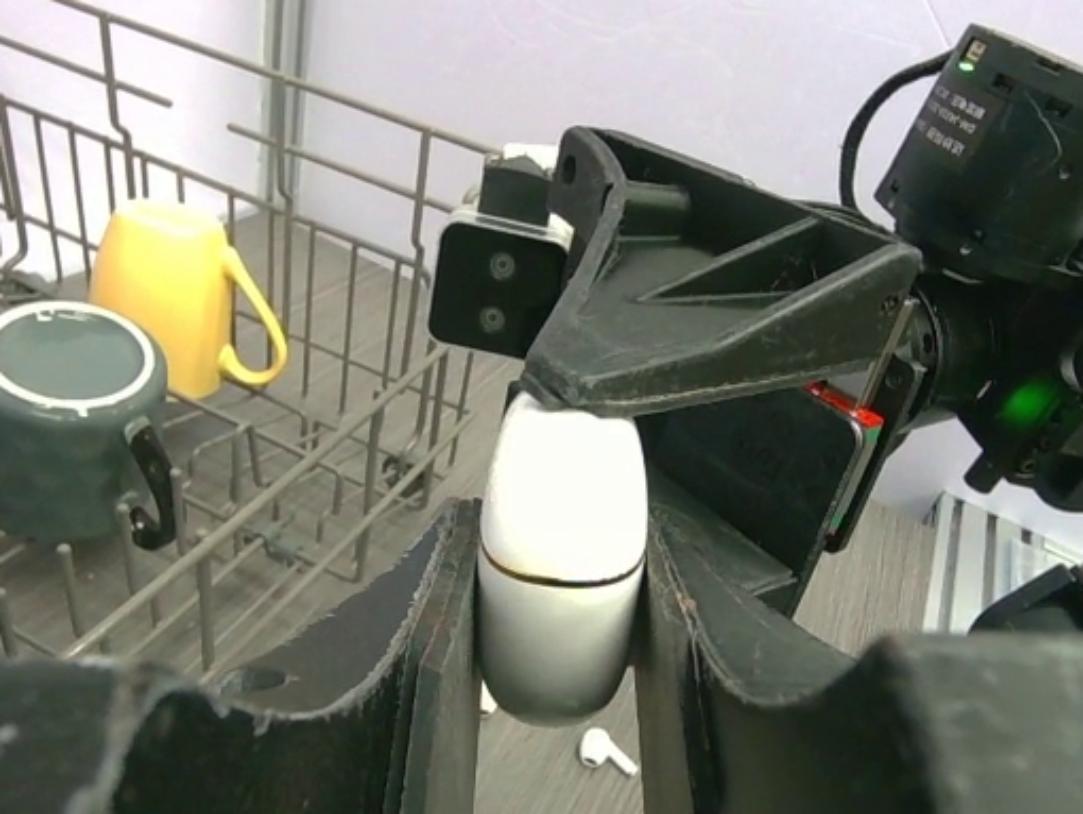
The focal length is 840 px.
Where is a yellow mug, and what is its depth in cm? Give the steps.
Location: (166, 266)
Edge pixels: (113, 215), (266, 384)
Size in pixels = sqrt((266 - 113)^2 + (384 - 215)^2) = 228 px
Physical size: about 12.9 cm
Depth = focal length * physical size / size in pixels = 840 * 12.9 / 228 = 47.5 cm
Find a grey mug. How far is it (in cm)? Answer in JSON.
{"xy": [62, 383], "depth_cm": 37.2}
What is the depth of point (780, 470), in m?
0.184
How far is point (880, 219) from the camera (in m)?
0.627
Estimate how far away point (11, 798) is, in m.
0.031
